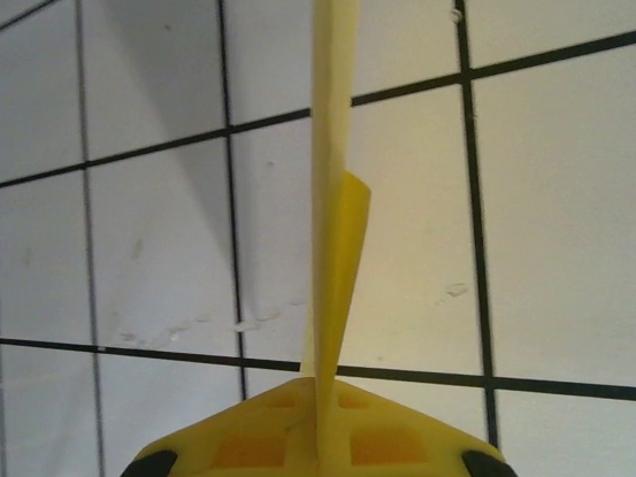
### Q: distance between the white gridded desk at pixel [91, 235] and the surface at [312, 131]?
147 mm

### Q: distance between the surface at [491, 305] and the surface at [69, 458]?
249 mm

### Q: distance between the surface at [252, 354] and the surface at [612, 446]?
128 mm

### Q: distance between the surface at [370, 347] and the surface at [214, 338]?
75 mm

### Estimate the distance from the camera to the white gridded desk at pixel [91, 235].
243 mm

